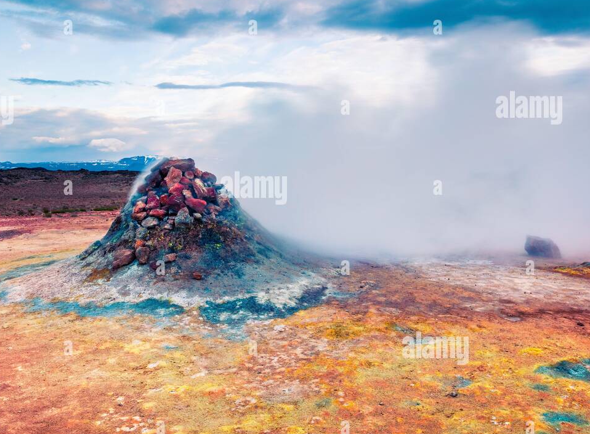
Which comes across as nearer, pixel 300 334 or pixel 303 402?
pixel 303 402

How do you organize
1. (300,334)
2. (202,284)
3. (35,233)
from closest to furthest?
(300,334) → (202,284) → (35,233)

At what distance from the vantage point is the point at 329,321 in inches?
367

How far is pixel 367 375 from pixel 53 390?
4.90 metres

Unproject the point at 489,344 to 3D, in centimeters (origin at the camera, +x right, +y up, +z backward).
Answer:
(364, -240, -833)

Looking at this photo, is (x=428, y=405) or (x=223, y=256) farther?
(x=223, y=256)

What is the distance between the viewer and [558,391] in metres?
6.58

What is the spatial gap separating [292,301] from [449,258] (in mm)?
8309

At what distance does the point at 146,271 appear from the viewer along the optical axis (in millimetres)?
10763

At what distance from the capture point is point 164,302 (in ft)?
32.0

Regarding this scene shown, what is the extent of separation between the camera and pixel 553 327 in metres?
9.31

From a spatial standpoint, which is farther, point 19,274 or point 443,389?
point 19,274

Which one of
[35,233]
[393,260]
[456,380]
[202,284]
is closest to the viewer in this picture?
[456,380]

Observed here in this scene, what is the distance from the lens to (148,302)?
9.71m

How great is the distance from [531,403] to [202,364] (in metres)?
4.98

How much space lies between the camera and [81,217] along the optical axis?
94.8 ft

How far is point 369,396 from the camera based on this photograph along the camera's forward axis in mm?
6257

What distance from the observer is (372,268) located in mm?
14324

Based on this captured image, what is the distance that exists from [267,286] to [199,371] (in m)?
4.14

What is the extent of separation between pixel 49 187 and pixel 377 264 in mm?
48261

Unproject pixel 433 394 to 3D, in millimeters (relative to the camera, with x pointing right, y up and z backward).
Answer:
(2006, -2600, -6383)

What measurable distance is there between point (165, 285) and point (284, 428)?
5.95 m

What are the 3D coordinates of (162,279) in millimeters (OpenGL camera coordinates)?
(-3418, -1612, -10531)
